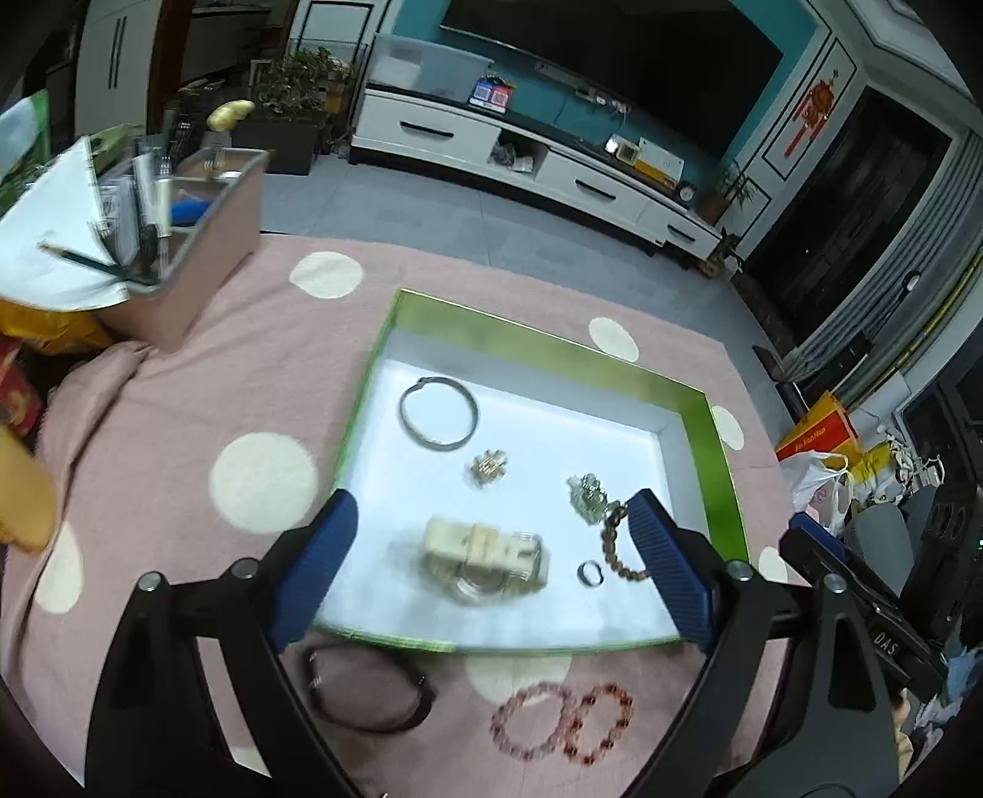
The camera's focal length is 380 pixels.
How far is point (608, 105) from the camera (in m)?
1.447
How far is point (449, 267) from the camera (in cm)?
38.4
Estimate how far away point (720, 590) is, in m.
0.066
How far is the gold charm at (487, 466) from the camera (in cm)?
26.0
